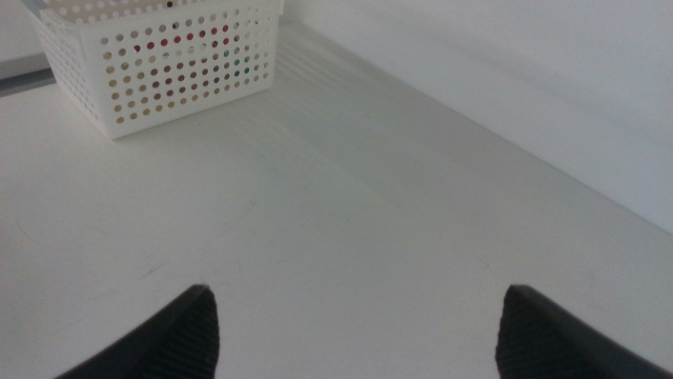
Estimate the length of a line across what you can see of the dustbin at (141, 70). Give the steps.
Physical span: about 27.4 cm
Edges: (52, 70), (273, 70)
Span in pixels = 273 - 52 = 221 px
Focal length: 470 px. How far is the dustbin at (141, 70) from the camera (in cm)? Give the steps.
Distance from the camera = focal length * physical span / span in pixels = 470 * 27.4 / 221 = 58.3 cm
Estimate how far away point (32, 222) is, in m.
0.460
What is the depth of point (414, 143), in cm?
63.1
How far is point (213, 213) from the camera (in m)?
0.494
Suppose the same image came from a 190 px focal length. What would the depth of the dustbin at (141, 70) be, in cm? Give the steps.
Distance from the camera = focal length * physical span / span in pixels = 190 * 27.4 / 221 = 23.6 cm
